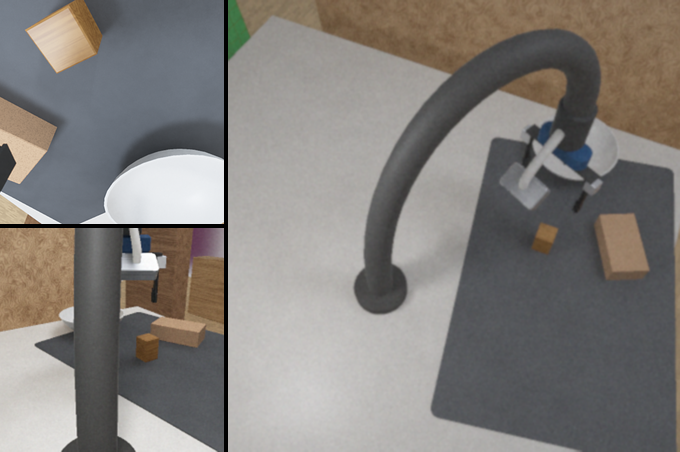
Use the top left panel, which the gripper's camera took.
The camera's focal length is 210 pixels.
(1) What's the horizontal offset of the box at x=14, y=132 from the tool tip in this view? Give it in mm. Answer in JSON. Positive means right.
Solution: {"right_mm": -101}
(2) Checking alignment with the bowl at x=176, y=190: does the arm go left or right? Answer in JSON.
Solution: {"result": "right"}
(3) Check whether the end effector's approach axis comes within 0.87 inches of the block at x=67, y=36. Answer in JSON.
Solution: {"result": false}
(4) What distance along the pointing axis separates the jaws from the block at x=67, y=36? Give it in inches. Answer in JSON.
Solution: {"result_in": 2.4}
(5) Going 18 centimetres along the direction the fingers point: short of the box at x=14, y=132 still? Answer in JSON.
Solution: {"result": false}
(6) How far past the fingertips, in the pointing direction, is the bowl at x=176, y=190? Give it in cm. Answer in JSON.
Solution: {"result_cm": 10.4}
